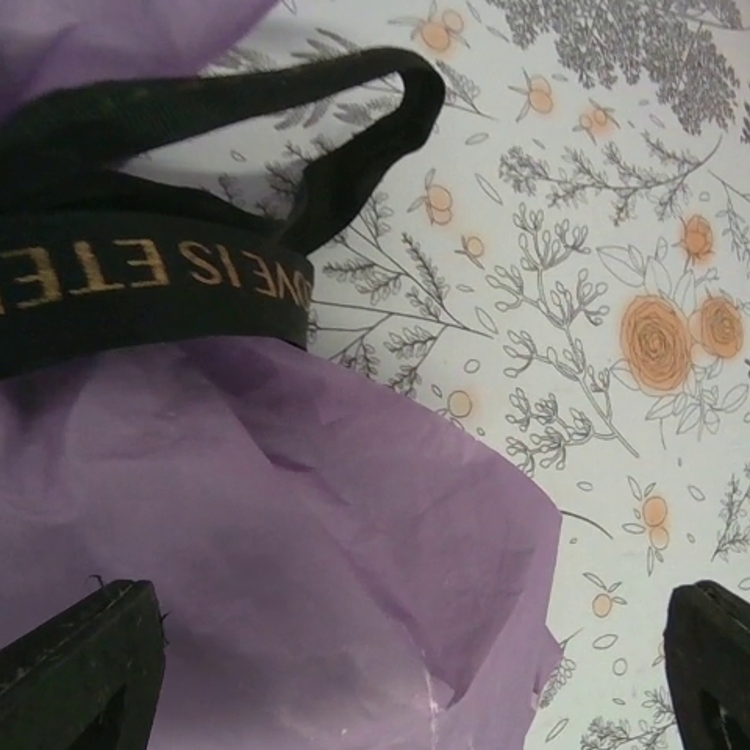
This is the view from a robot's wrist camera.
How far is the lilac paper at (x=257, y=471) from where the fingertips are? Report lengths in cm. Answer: 4.2
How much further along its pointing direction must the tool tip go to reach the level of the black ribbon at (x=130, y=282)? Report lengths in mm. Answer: 34
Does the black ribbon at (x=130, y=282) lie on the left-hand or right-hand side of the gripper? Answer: left
